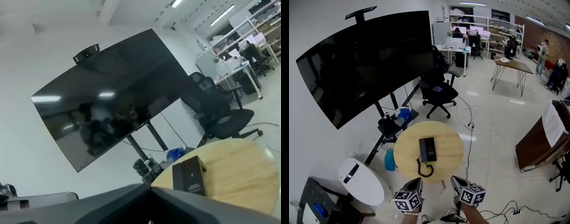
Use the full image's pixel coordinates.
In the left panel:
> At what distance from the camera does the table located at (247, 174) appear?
29.1 centimeters
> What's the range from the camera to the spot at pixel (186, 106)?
221.3 centimeters
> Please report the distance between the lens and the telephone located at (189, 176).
39.3 centimeters
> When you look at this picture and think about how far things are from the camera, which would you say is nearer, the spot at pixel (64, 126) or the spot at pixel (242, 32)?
The spot at pixel (64, 126)
